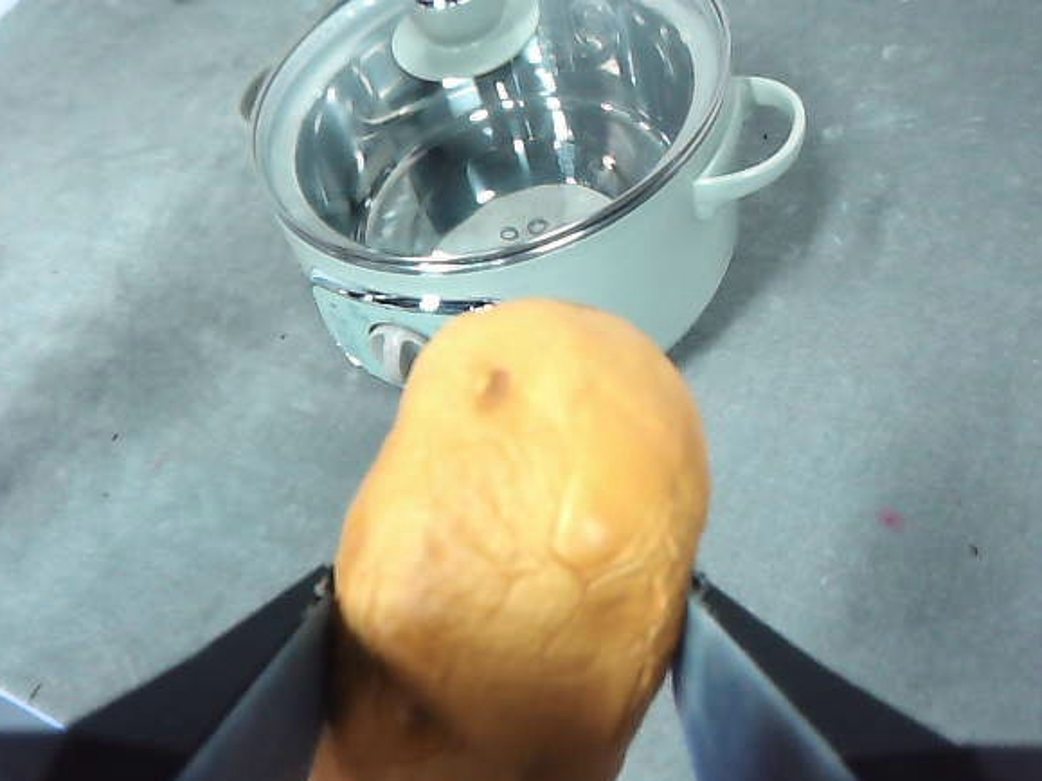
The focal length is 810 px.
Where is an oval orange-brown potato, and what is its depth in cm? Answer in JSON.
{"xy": [526, 520], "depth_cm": 10.2}
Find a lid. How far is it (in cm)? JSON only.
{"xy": [434, 134], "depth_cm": 47.9}
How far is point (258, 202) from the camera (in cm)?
60.3
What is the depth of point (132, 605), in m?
0.450
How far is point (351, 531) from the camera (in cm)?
11.2
